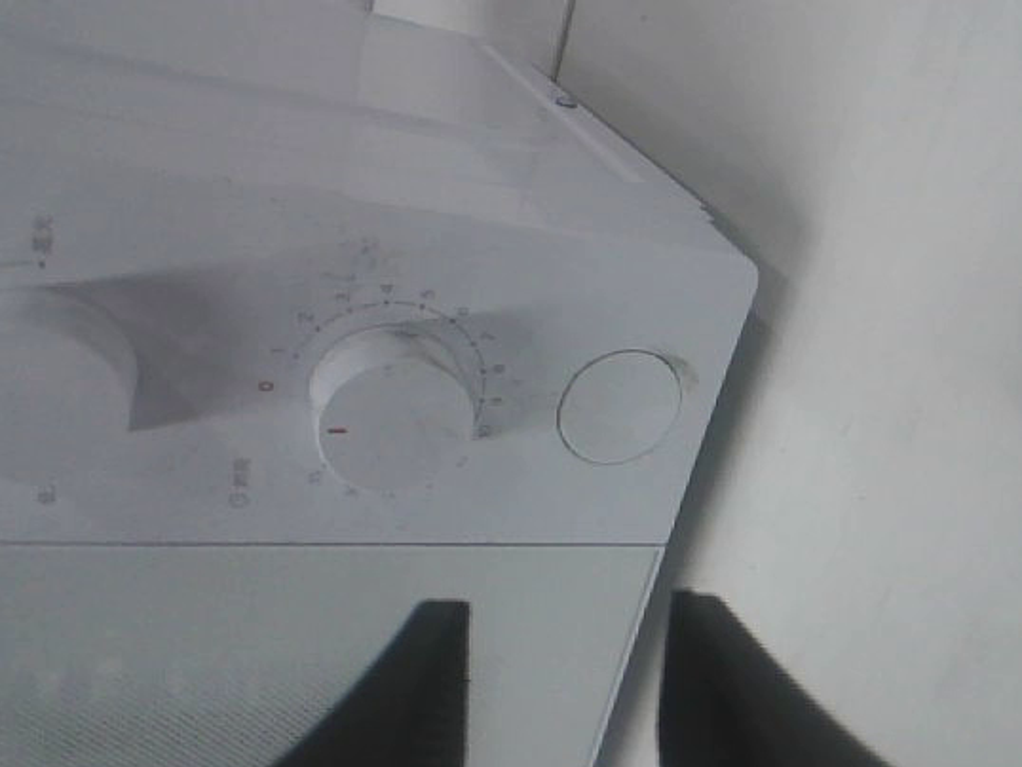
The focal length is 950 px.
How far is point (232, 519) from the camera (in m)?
0.238
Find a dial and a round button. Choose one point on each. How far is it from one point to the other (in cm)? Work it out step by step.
Dial: pixel (392, 397), depth ≈ 21.5 cm
Round button: pixel (620, 409), depth ≈ 25.4 cm
Difference in the image plane ≈ 5.4 cm
Depth difference = 25.4 − 21.5 = 3.9 cm
Straight-line distance = √(difference in the image plane² + depth difference²) = √(5.4² + 3.9²) = 6.7 cm
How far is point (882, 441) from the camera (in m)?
0.225
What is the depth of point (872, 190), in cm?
23.4
